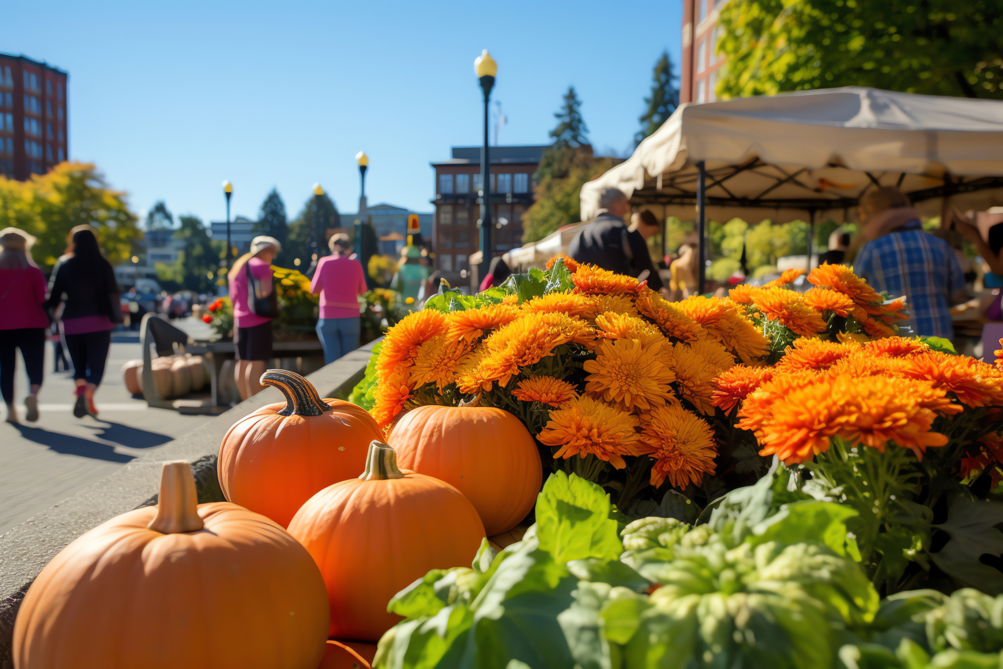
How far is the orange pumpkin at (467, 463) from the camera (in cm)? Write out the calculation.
Edge pixels: (407, 411), (531, 508)
True size ≈ 32.5 cm
Size in the image = √((531 − 407)² + (508 − 411)²) = 157 px
Focal length ≈ 620 px
Distance = focal length × true size / size in the image = 620 × 32.5 / 157 = 128.3 cm
